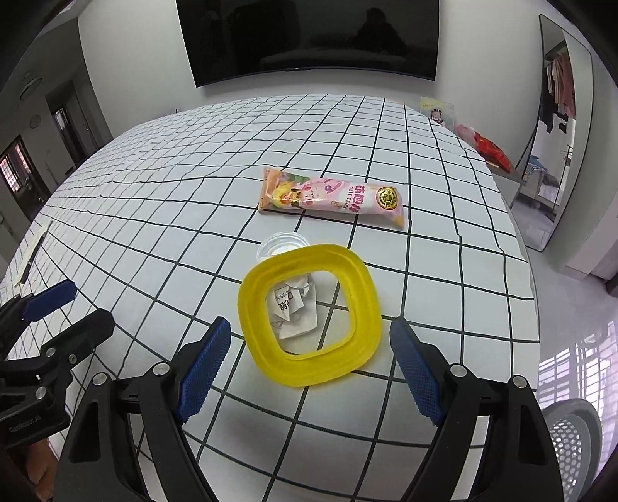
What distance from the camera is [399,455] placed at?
92mm

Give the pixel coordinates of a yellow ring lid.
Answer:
(309,315)

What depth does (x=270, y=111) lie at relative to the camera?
0.41 metres

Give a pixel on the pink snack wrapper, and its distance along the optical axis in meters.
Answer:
[331, 195], 0.182 meters

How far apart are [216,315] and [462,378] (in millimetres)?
151

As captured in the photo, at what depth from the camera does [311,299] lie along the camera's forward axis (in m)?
0.14

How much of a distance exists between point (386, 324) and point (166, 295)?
0.552 ft

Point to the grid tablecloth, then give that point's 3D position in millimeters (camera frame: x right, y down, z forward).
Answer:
[154,216], at (-186, -56, 235)

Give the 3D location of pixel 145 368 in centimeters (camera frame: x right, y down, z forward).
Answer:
(-12.1, 7.7, 13.1)

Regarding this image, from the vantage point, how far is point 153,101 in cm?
125.9

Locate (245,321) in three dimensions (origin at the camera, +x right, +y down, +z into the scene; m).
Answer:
(-0.034, 0.030, 0.118)

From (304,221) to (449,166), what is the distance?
0.675 ft

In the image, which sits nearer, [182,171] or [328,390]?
[328,390]

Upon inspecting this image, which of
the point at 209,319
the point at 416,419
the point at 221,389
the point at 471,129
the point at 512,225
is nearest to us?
the point at 416,419

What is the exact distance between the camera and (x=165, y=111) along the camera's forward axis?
133.8 centimetres

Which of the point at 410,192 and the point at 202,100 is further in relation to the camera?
the point at 202,100

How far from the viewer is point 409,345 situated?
3.58 inches

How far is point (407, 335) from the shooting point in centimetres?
9.5

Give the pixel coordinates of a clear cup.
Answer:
[281,243]

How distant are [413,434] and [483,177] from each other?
295 mm

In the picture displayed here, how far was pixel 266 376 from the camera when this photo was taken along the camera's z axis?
129mm
